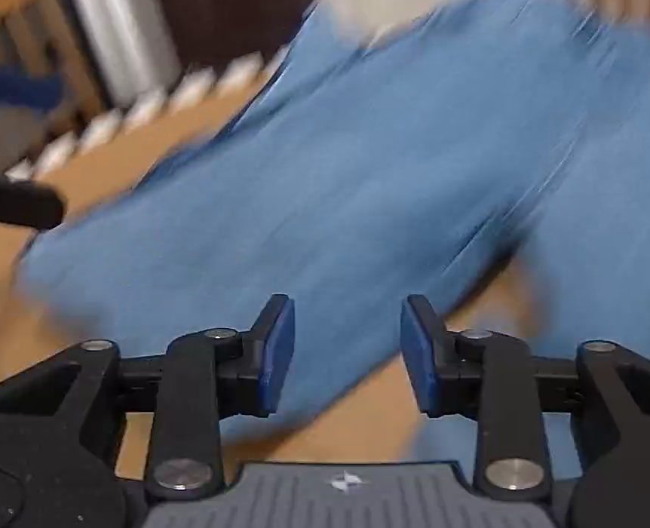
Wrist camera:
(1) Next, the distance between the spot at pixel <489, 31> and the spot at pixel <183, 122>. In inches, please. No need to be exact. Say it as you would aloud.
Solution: Ten inches.
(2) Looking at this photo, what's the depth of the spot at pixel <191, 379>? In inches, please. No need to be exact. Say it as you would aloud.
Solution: Three inches.
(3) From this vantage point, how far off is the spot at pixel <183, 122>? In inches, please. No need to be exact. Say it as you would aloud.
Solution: Eighteen inches.
